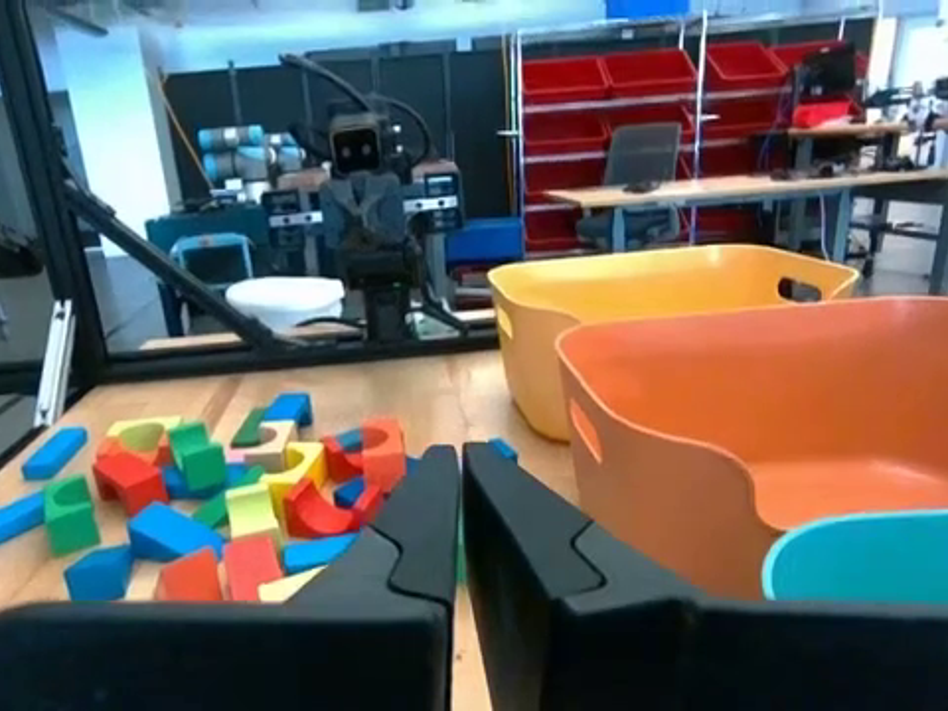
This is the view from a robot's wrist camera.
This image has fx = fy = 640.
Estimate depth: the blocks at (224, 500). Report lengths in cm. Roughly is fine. 47
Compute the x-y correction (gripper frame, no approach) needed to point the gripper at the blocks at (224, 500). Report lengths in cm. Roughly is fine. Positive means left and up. [+14, -21]
